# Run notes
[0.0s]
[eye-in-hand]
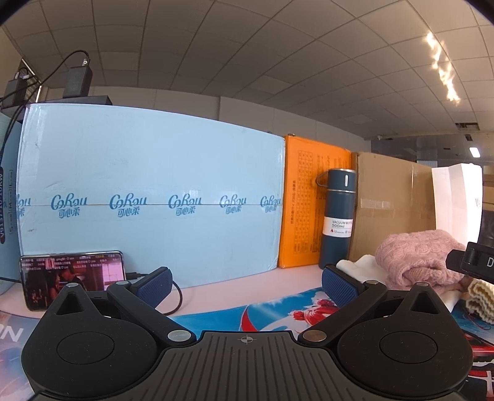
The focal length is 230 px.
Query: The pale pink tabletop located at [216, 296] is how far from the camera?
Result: 331mm, roughly.
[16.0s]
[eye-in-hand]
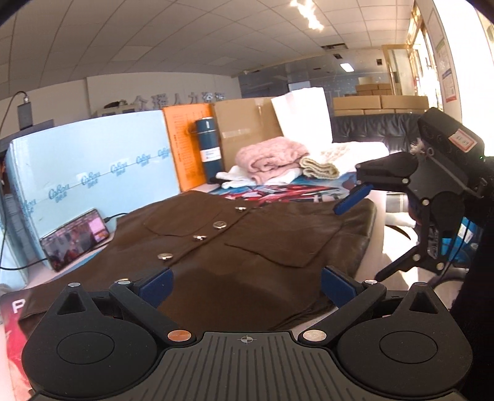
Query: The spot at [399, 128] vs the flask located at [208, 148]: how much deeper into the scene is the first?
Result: Around 801mm, I think.
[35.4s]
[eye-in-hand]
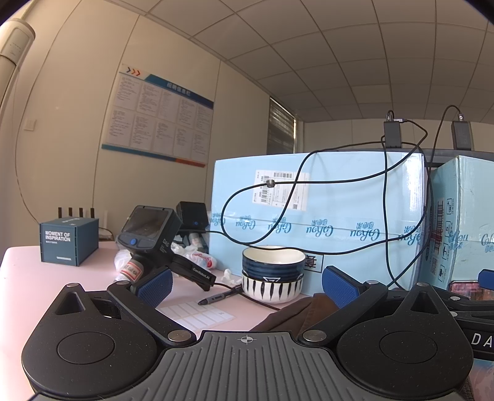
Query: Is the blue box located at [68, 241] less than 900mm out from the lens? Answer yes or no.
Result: Yes
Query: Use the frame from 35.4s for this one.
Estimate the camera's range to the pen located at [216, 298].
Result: I'd say 360mm.
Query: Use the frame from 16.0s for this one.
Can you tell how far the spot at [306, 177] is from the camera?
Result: I'd say 596mm.
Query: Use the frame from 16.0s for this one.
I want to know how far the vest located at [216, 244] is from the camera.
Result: 311mm or so.
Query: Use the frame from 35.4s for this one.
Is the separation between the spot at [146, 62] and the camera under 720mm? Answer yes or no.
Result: No
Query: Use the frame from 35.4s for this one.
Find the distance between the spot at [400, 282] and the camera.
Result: The depth is 303mm.
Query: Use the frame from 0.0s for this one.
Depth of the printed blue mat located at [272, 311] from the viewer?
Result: Looks like 290mm.
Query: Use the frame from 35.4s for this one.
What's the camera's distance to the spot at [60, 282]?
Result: Estimated at 302mm.
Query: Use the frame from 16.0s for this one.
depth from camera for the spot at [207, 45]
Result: About 3213mm.
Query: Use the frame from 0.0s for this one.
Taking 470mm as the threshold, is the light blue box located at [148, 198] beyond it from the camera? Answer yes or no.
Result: No
